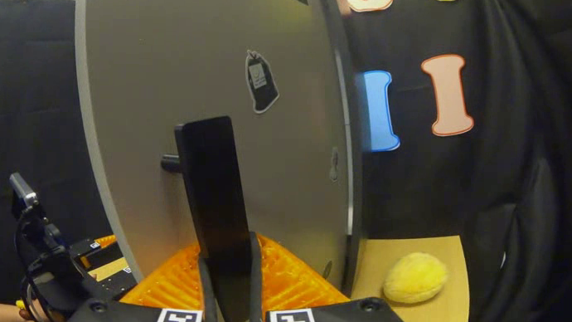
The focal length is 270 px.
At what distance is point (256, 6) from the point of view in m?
0.189

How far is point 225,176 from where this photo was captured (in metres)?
0.117

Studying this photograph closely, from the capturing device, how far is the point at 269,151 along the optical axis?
20.7cm

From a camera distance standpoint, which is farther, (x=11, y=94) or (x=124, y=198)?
(x=11, y=94)

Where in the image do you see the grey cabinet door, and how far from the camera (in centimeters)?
(166,52), 11.6 centimeters

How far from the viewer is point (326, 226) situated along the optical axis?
0.336 metres

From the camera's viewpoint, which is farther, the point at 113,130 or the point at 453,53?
the point at 453,53

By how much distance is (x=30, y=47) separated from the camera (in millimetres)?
553

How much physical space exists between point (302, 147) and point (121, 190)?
18.7 centimetres

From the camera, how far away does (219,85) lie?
153 millimetres

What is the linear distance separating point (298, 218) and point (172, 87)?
19.0 cm

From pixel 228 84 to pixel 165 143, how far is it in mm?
66

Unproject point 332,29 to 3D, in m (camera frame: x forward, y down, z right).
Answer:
(0.342, -0.212, 0.078)

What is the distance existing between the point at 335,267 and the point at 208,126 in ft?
1.270

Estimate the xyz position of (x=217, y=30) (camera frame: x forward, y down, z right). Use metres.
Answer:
(0.148, -0.096, -0.042)

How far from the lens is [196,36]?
133 mm

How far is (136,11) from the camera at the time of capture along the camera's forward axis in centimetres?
9.5

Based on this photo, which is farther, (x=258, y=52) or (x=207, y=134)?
(x=258, y=52)
